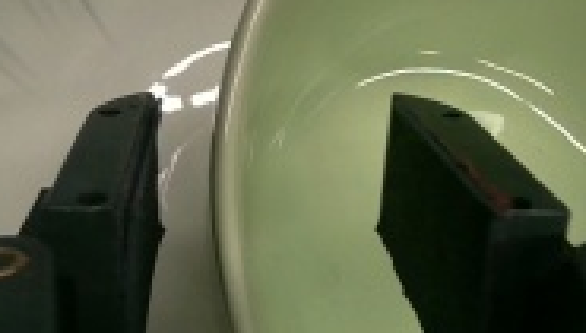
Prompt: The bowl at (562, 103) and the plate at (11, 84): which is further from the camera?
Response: bowl

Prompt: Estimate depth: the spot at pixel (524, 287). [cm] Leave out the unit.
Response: 7.6

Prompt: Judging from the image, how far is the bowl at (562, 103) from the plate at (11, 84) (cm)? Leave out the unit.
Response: 11.3

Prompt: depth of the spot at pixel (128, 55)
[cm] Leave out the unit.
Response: 13.9

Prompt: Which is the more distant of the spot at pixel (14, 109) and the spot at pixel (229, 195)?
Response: spot at pixel (14, 109)

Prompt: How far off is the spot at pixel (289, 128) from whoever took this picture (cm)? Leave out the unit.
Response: 14.3

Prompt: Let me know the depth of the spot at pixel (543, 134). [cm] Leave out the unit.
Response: 15.4

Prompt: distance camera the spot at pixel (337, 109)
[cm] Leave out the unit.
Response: 14.9

